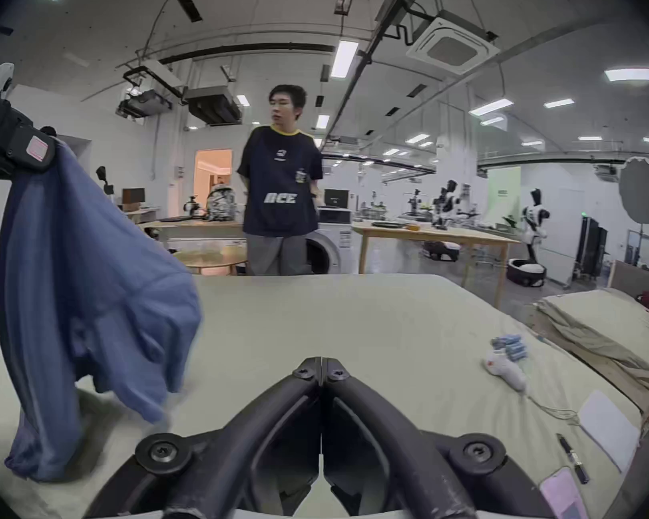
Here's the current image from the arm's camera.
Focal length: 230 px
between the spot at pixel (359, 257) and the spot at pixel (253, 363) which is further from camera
spot at pixel (359, 257)

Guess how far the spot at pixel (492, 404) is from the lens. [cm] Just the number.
28.7

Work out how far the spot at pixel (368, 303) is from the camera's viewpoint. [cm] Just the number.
73.0

